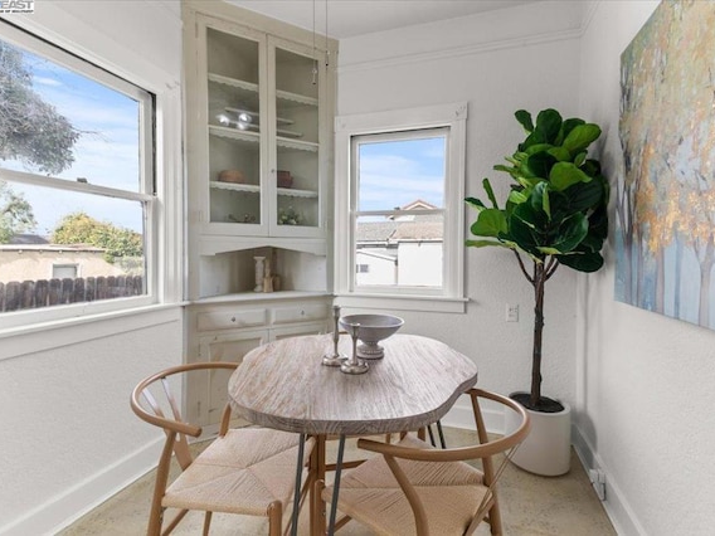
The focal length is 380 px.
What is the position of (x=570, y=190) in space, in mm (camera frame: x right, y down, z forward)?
(1084, -393, 1944)

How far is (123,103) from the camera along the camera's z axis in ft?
7.06

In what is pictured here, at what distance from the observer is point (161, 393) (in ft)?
7.69

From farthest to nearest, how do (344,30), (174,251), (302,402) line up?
(344,30)
(174,251)
(302,402)

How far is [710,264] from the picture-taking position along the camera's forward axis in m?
1.09

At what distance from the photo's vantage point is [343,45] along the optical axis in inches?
116

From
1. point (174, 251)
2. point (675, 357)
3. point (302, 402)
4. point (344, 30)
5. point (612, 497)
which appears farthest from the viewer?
point (344, 30)

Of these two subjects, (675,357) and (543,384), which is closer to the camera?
(675,357)

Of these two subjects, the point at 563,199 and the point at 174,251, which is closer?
the point at 563,199

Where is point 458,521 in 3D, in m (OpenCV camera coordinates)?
(0.29, 0.73, 1.10)

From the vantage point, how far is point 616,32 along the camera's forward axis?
1.91 meters

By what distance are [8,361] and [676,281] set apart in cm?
250

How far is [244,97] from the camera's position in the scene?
2739 millimetres

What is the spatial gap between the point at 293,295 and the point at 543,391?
6.15 feet

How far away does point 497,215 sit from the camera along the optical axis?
2148 millimetres

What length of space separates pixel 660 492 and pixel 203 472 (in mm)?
1645

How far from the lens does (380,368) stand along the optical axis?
4.73ft

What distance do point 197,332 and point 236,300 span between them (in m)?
0.32

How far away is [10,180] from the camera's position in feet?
5.23

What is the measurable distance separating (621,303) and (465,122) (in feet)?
5.15

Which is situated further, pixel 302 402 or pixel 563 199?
pixel 563 199

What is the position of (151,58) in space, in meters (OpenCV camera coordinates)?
(-1.20, -1.22, 2.21)

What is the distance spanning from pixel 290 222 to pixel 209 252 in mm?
644
